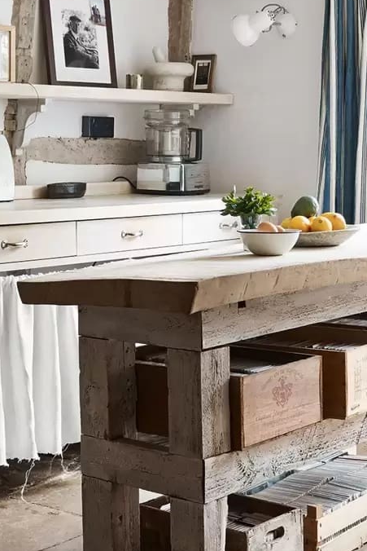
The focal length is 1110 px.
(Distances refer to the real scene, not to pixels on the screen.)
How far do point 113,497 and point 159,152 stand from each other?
8.66ft

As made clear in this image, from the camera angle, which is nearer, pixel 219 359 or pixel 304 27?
pixel 219 359

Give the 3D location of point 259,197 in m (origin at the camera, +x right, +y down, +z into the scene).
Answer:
(0.23, -0.24, 3.39)

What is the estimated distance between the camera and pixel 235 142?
221 inches

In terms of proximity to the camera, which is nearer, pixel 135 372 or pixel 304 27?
pixel 135 372

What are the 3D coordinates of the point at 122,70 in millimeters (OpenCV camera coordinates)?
(-301, -1007, 5405)

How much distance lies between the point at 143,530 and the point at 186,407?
703mm

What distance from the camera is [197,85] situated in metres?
5.67

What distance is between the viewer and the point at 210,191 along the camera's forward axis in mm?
5685

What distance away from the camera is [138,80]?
531 cm

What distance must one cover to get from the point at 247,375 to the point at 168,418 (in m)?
0.24

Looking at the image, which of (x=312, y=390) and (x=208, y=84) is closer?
(x=312, y=390)

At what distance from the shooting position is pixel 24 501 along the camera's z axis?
13.4 ft

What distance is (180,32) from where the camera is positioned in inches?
224

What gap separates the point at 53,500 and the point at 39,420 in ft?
0.96

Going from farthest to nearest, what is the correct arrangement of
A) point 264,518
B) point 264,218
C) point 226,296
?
1. point 264,218
2. point 264,518
3. point 226,296

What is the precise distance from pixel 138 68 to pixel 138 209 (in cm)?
120

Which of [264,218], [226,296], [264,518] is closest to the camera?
[226,296]

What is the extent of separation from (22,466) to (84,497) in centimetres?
150

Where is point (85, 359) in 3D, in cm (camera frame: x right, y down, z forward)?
(-26, 22, 305)

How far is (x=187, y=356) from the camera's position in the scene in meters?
2.82

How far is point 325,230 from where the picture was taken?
3458mm

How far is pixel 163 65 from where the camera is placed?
5349mm
